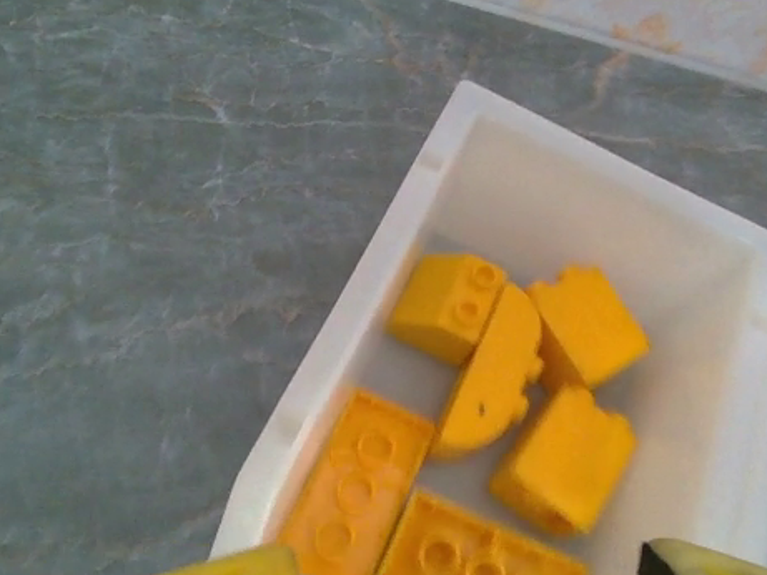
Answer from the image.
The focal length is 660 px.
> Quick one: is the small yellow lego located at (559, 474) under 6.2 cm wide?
yep
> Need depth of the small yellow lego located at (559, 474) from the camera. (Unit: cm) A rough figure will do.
21
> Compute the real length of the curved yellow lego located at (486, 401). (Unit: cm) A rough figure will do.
6
